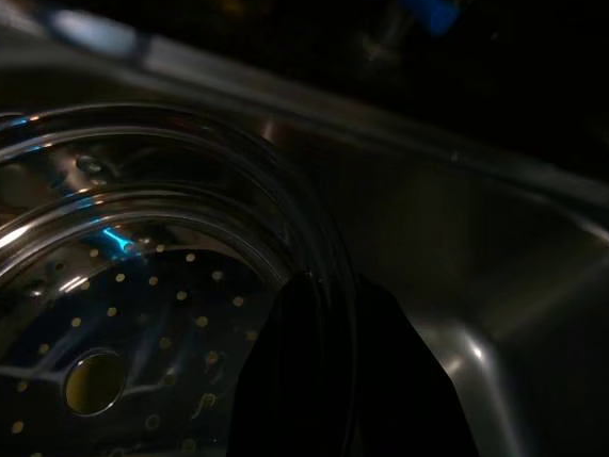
### Using depth, how far is the spot at (x=15, y=39) from the spot at (x=274, y=190)?
a: 49.6 cm
b: 77.8 cm
c: 31.6 cm
d: 20.1 cm
d

### Using depth, how far is the spot at (x=466, y=312) from the spot at (x=272, y=41)?
a: 28.3 cm
b: 48.4 cm
a

### Using depth, how far is the spot at (x=347, y=152) from the spot at (x=429, y=130)?
a: 5.9 cm
b: 8.5 cm
a

### What is the depth value of the spot at (x=347, y=152)?
a: 91.8 cm
b: 51.0 cm
c: 165.2 cm
d: 28.4 cm
d

### So which is further, the spot at (x=15, y=39) or the spot at (x=429, y=130)?
a: the spot at (x=15, y=39)
b: the spot at (x=429, y=130)
b

### Find the depth of the spot at (x=272, y=41).
a: 28.1 cm
b: 18.7 cm
a

### I want the depth gap: how far behind the spot at (x=171, y=49) is the spot at (x=466, y=312)?
a: 29.4 cm
b: 13.8 cm
b

### So is the spot at (x=274, y=190) further from the camera than 6.8 cm, would you say?
a: No
b: Yes
b

